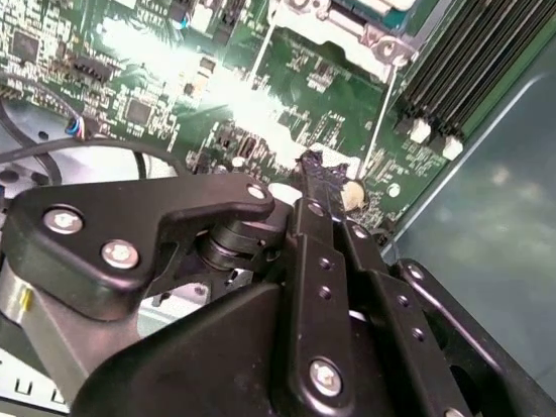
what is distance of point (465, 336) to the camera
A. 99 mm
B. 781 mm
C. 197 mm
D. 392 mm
A
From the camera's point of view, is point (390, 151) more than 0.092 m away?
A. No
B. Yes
B
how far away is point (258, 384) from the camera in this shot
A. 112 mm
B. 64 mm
B
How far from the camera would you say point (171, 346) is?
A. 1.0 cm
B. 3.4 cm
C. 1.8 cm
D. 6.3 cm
D
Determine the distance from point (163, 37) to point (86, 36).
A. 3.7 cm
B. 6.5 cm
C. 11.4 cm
A
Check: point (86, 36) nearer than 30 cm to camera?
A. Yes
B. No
A
